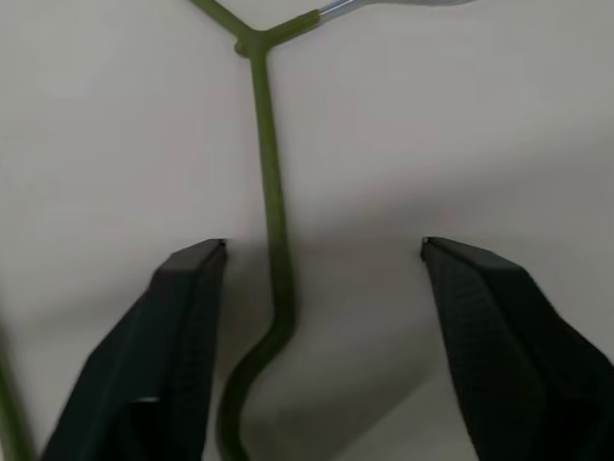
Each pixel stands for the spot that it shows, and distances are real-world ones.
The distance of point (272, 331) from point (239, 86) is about 5.9 centimetres.
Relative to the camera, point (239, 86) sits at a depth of 11.6 centimetres.
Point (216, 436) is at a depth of 9.5 centimetres.
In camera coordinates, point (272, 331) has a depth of 10.1 centimetres.
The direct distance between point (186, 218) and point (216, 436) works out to 4.5 centimetres.
